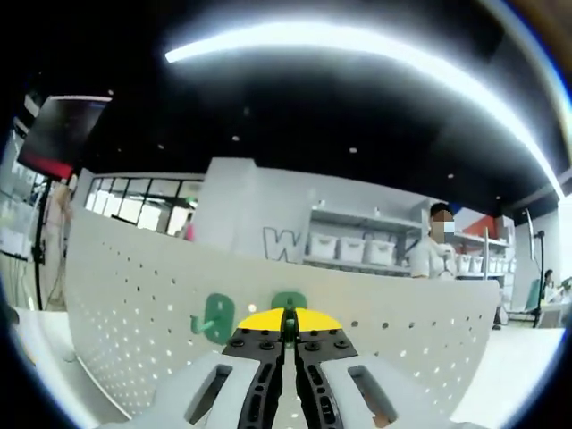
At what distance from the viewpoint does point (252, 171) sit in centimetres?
283.5

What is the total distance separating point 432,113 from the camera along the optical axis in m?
1.40

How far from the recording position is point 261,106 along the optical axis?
1.86 m

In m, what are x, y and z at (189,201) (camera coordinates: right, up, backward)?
(-1.899, 0.365, -3.250)

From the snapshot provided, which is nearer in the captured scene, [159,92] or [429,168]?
[159,92]

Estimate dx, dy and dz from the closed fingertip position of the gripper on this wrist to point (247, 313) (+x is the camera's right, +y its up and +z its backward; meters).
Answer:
(-0.043, -0.015, -0.001)

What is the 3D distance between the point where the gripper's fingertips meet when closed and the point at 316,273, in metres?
0.02

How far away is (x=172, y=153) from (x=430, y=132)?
398.8 cm

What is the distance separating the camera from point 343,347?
0.205 ft

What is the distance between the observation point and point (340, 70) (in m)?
1.29

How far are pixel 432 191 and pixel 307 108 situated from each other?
2.46 metres

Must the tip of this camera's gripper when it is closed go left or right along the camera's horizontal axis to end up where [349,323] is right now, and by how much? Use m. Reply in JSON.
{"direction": "right", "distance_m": 0.032}

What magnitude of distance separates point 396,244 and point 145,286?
9.360 ft

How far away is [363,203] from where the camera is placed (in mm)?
2600

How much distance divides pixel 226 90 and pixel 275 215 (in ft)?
5.79

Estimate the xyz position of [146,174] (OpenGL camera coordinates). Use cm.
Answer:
(-340.5, 109.2, -345.4)

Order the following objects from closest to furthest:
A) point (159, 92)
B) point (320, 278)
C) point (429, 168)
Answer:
point (320, 278)
point (159, 92)
point (429, 168)

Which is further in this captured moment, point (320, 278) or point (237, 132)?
point (237, 132)

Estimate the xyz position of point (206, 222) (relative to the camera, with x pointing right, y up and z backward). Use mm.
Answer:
(-1173, -33, -2513)

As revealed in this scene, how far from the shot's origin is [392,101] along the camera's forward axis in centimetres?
145.8

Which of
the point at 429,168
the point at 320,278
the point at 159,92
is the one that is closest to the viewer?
the point at 320,278

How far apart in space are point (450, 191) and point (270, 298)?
3602 millimetres

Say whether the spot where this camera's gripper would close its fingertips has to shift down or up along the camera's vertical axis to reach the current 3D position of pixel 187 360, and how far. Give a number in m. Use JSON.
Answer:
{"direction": "down", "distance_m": 0.074}

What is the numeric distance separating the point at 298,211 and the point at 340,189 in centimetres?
71.0

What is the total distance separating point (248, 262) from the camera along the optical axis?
0.14 m

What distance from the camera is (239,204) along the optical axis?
2595mm

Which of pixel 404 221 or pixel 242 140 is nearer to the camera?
pixel 404 221
